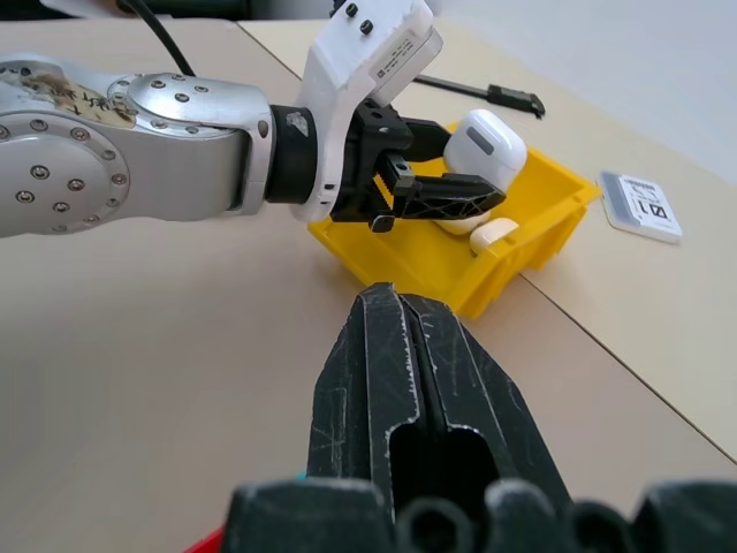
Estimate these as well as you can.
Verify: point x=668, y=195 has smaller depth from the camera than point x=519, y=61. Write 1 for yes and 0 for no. 1
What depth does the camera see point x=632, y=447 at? 26.7 cm
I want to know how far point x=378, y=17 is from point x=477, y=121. 10.4 cm
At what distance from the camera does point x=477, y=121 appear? 26.7 cm
